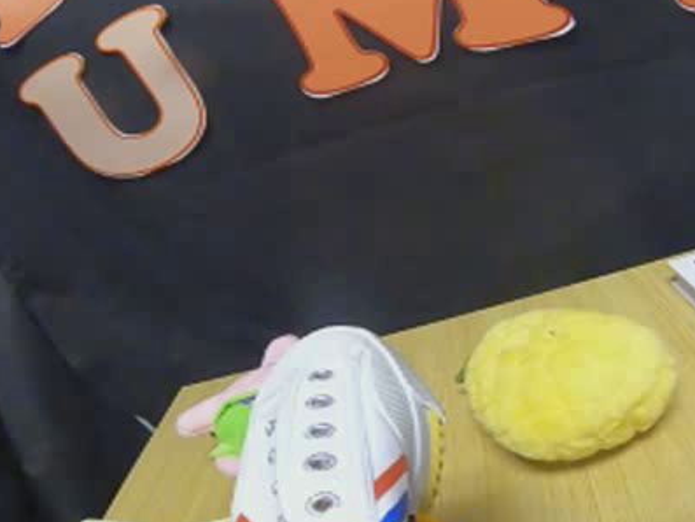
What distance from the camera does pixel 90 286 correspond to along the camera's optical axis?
795mm

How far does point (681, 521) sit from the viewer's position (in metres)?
0.274

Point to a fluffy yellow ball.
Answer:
(568, 382)

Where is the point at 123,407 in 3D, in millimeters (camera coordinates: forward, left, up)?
(889, 417, -264)

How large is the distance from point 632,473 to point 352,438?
0.297m

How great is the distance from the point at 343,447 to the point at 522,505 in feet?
0.920

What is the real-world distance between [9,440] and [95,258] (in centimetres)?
36.7

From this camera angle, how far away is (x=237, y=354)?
826 millimetres

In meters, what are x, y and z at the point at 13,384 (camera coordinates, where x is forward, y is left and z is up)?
(0.763, 0.582, -0.204)

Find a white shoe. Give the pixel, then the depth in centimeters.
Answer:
(331, 447), 15.0 centimeters

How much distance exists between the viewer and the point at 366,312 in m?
0.766

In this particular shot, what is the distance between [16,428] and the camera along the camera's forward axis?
2.494 ft

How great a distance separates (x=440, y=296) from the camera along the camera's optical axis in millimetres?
745

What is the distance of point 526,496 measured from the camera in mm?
364

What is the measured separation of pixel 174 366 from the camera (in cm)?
84.6

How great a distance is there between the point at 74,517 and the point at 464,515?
76.5cm
